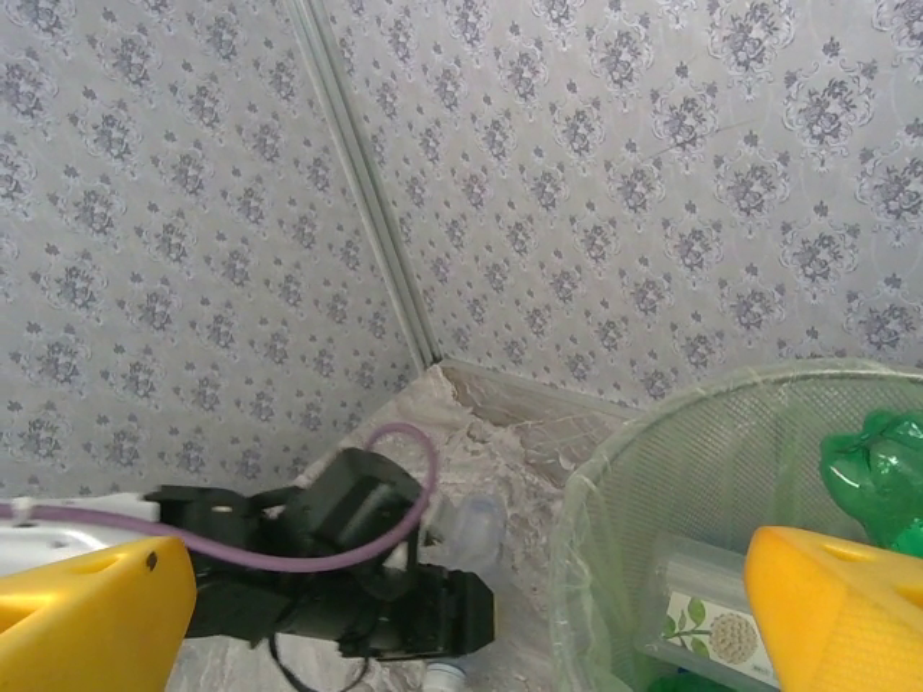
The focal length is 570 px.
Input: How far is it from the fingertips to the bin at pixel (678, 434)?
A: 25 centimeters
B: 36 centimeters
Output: A
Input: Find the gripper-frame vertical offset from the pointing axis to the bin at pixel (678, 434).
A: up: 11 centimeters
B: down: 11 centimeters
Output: B
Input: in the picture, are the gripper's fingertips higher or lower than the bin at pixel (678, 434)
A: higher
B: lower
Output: B
